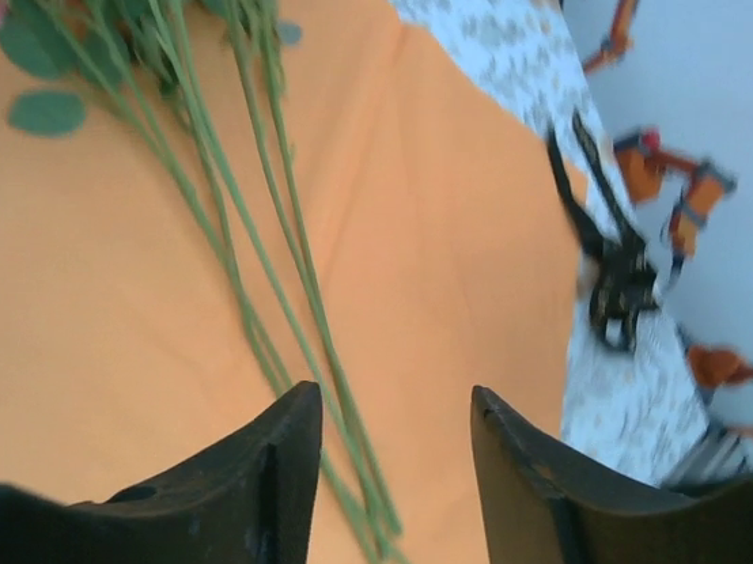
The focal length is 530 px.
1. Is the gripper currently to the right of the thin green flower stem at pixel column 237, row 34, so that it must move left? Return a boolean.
true
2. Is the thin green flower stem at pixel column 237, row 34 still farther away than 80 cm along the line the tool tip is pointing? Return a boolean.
false
